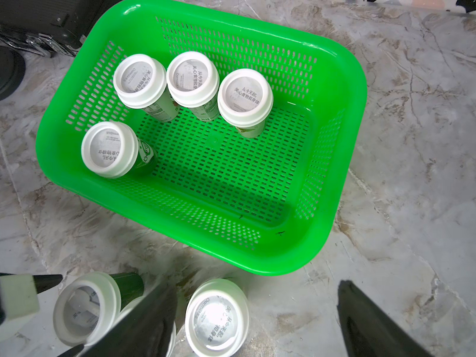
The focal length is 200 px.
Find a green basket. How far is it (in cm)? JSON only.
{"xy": [354, 98], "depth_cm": 22.7}
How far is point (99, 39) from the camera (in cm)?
27.6
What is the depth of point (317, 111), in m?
0.311
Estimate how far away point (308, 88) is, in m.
0.291
